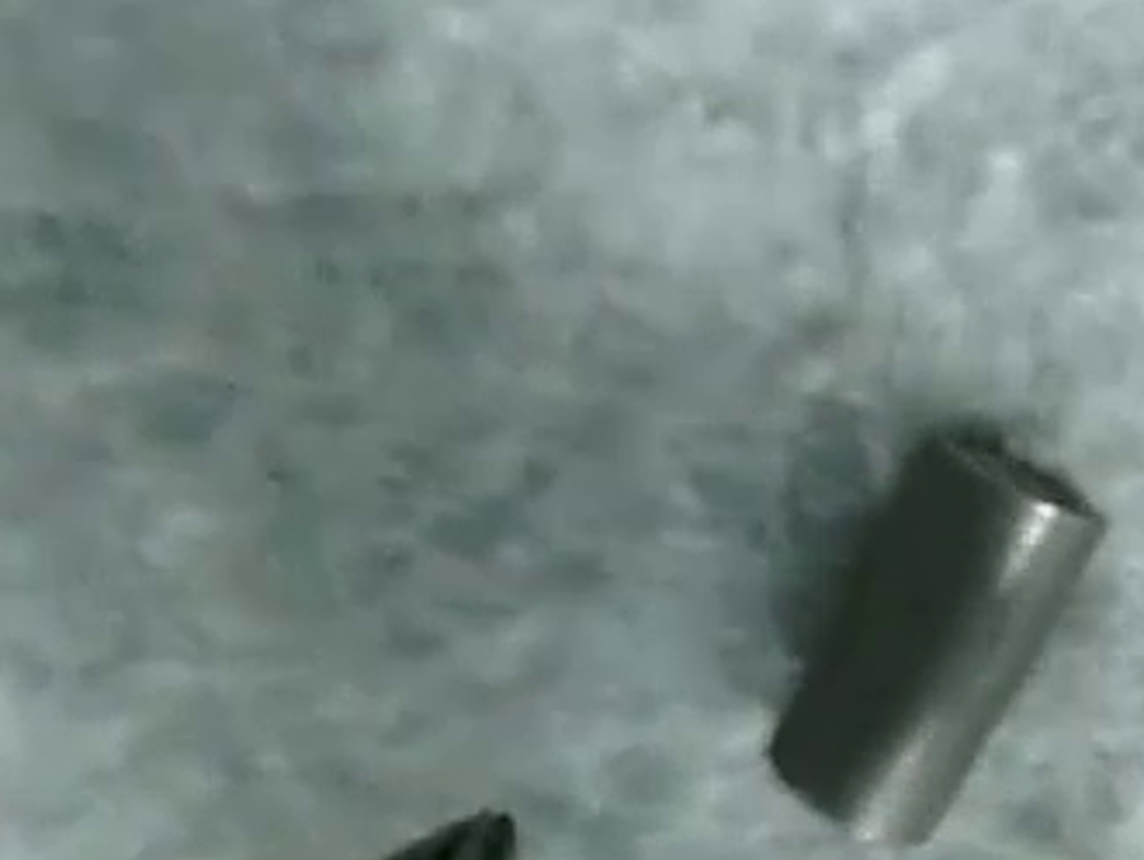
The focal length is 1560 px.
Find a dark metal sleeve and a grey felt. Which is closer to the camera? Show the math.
Dark metal sleeve: pixel (972, 556), depth ≈ 13.4 cm
Grey felt: pixel (234, 293), depth ≈ 15.8 cm
Compare the depths: 13.4 < 15.8
Closer to the camera: dark metal sleeve
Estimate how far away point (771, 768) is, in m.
0.145
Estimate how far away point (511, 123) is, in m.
0.151
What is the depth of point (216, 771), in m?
0.166
